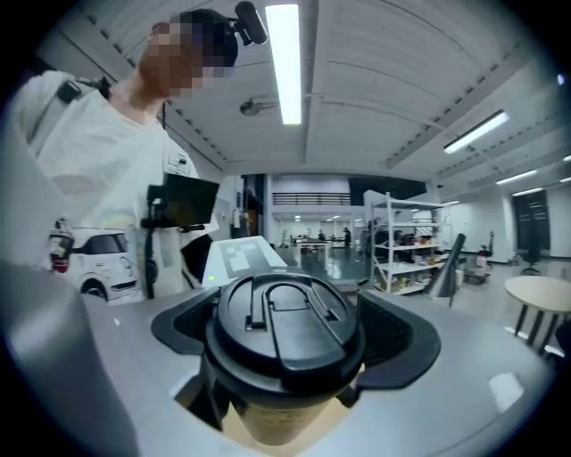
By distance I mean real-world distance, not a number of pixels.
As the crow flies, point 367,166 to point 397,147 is 738 millimeters.
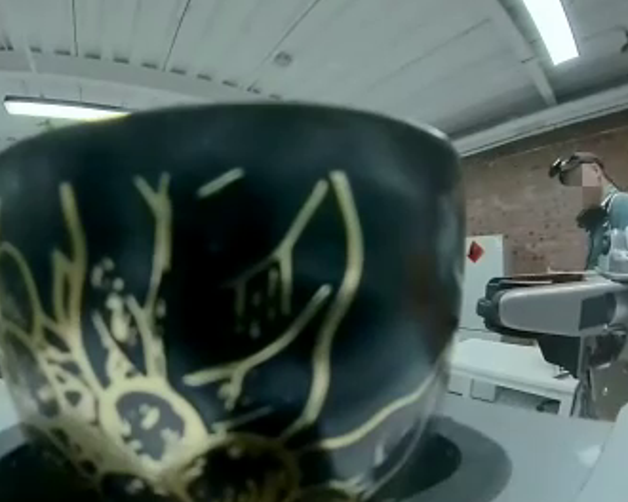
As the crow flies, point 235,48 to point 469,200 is 2791 millimeters.
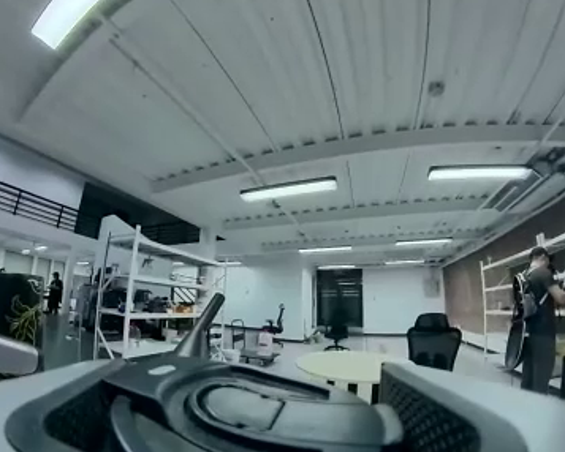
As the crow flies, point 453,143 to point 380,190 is 1437 millimeters.
